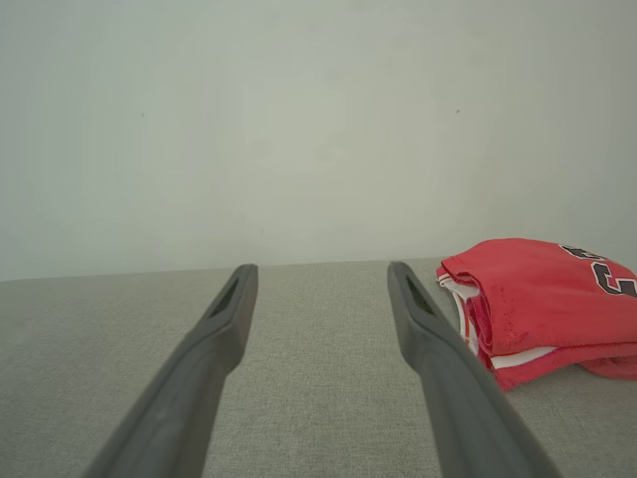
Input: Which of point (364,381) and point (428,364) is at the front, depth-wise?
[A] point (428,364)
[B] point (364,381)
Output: A
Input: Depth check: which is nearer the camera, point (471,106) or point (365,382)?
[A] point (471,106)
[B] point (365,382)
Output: B
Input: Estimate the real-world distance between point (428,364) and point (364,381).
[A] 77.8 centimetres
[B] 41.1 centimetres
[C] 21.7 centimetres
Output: C
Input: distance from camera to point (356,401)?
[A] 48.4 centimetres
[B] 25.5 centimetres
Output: B
